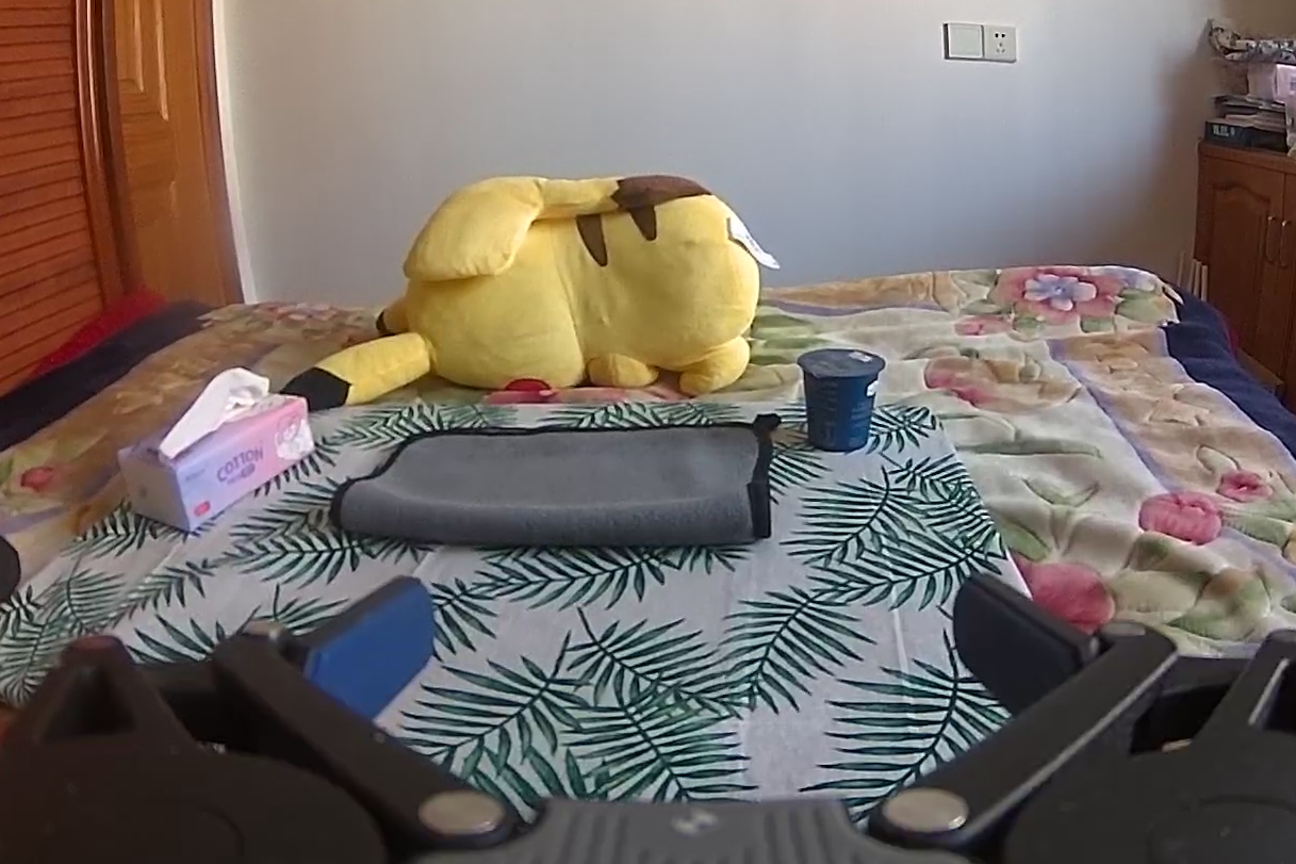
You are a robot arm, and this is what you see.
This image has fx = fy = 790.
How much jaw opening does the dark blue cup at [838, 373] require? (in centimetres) 5 centimetres.
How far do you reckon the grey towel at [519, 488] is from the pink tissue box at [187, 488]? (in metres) 0.25 metres.
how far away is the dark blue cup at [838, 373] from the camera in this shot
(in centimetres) 59 centimetres.
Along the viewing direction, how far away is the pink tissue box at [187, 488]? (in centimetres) 49 centimetres.
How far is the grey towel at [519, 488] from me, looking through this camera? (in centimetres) 54 centimetres.
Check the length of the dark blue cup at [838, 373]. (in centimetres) 8 centimetres.
